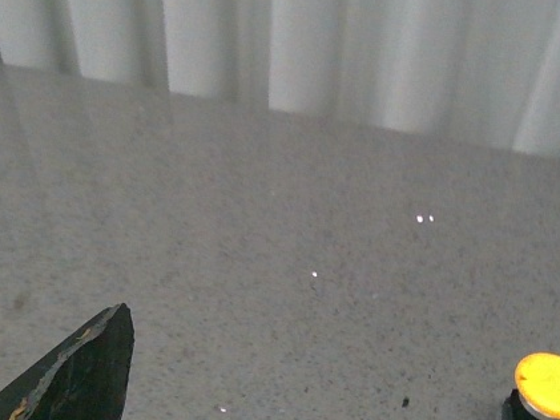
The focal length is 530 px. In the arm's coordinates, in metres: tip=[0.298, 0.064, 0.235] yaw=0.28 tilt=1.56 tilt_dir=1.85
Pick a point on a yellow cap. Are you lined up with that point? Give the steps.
Yellow cap: pixel (544, 378)
Going straight down, the gripper lands: below the image
Error right in the image: about 0.127 m
Error up in the image: about 0.108 m
Image right, in the arm's axes = (cos(yaw), sin(yaw)) = (cos(0.28), sin(0.28)) = (0.961, 0.276)
Image up, in the arm's axes = (-sin(yaw), cos(yaw)) = (-0.276, 0.961)
Move = error right * image right + error up * image up = 0.127 * (0.961, 0.276) + 0.108 * (-0.276, 0.961) = (0.092, 0.139) m
Goal = tip + move = (0.298, 0.064) + (0.092, 0.139) = (0.390, 0.203) m
Distance to move = sqrt(0.092^2 + 0.139^2) = 0.167 m
Lined up (within 0.02 m)? 0.167 >= 0.02, so no
